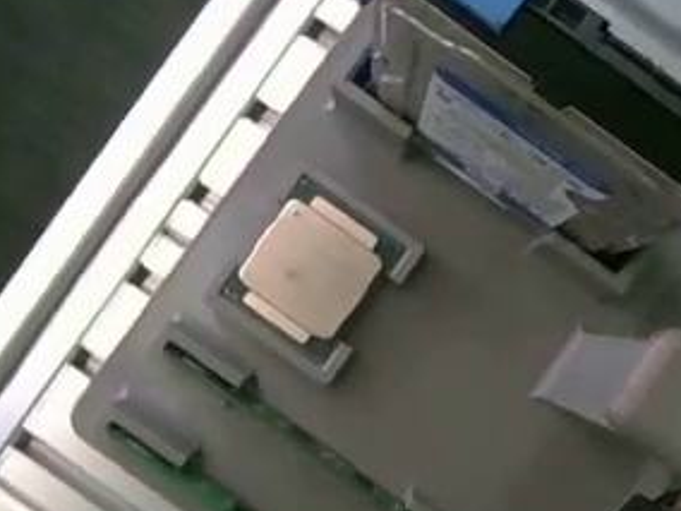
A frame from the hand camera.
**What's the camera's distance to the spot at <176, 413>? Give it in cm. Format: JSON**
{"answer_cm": 36.5}

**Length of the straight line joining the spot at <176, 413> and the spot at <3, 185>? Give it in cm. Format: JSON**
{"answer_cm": 95.8}

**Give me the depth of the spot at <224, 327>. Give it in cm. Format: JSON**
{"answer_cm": 36.5}

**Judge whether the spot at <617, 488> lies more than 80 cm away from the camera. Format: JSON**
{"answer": false}

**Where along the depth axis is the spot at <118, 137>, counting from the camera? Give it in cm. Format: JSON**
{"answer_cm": 38.3}

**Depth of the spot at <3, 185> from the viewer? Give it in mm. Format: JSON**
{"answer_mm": 1238}

